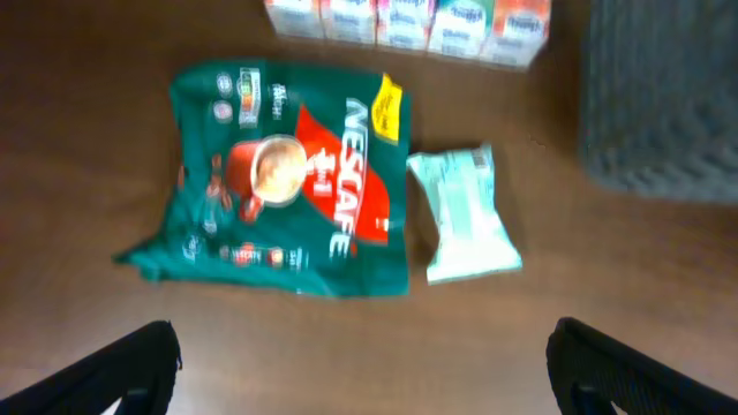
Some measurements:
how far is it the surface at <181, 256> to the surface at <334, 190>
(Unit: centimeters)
Approx. 12.9 cm.

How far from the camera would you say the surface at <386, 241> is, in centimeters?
Approx. 33.7 cm.

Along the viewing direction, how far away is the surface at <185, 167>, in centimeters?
Approx. 30.3 cm.

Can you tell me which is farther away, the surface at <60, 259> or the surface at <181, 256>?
The surface at <60, 259>.

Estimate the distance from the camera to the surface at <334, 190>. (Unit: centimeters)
Approx. 30.6 cm.

